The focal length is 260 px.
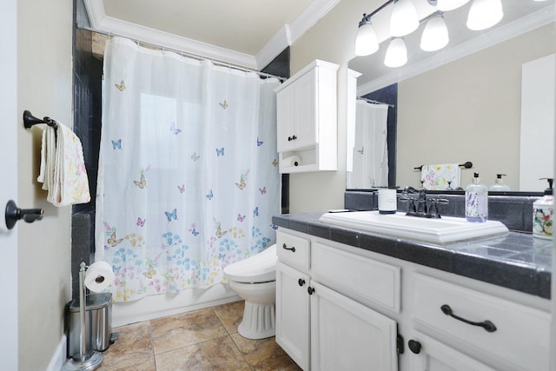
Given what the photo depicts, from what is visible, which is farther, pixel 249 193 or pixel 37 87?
pixel 249 193

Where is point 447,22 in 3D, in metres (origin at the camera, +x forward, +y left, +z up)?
(1.25, -0.82, 0.78)

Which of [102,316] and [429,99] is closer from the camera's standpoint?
[429,99]

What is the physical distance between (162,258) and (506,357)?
2.04m

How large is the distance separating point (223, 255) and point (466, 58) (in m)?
2.08

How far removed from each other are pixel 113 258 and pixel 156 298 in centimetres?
47

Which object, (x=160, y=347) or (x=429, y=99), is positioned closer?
(x=429, y=99)

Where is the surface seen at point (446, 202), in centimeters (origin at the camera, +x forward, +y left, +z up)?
(118, -76, -7)

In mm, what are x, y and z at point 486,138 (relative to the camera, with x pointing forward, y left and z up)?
(1104, -883, 199)

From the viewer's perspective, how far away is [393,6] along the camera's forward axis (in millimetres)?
1417

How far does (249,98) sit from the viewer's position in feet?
7.73

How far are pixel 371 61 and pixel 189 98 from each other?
1391 millimetres

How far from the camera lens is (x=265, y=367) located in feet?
4.93

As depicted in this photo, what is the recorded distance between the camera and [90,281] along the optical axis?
5.10ft

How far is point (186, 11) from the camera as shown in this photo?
212cm

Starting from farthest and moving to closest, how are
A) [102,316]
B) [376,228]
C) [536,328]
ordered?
[102,316] > [376,228] > [536,328]

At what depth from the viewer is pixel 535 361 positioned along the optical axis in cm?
54

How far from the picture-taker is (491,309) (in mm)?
613

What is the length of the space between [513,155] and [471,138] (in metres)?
0.17

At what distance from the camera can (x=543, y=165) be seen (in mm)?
948

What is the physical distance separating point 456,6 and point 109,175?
7.42 ft

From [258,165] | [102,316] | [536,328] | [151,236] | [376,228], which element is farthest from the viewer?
[258,165]

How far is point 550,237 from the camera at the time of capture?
853 millimetres
